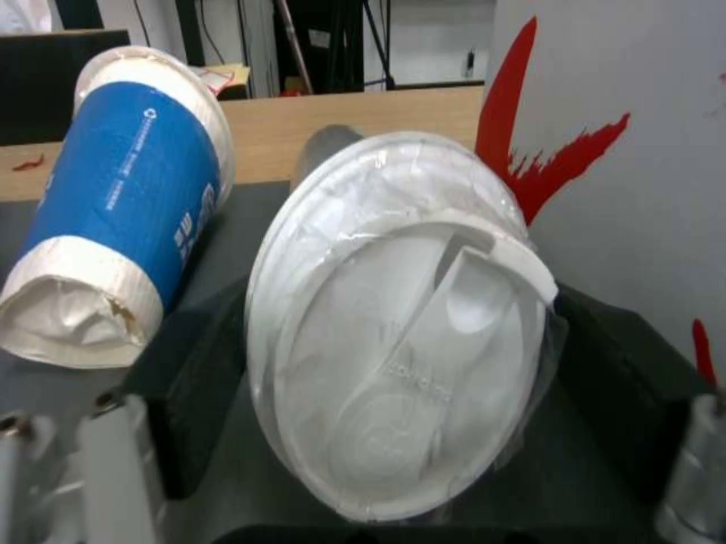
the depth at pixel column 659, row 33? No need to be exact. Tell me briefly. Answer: That's 10cm.
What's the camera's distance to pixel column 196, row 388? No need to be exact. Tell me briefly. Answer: That's 9cm.
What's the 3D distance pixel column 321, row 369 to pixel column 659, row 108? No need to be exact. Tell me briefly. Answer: Estimated: 11cm.
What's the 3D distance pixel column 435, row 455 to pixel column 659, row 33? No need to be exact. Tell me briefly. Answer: 11cm
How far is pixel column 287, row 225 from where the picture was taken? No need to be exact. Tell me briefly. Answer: Estimated at 10cm.
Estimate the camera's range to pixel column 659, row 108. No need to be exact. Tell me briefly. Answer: I'd estimate 10cm.
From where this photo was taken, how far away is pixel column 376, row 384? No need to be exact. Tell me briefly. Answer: Around 10cm.
